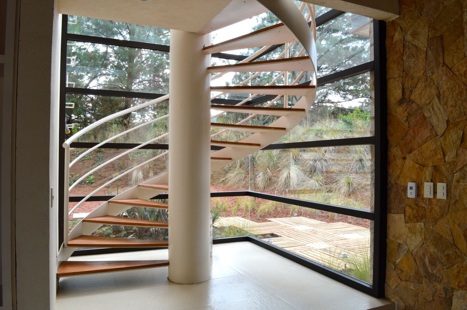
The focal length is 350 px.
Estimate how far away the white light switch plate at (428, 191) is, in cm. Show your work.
Endpoints: (428, 182), (428, 198)
Actual span ~ 12.2 cm
Span in the image = 198 - 182 = 16 px
Depth = focal length * actual span / span in the image = 350 * 12.2 / 16 = 266.9 cm
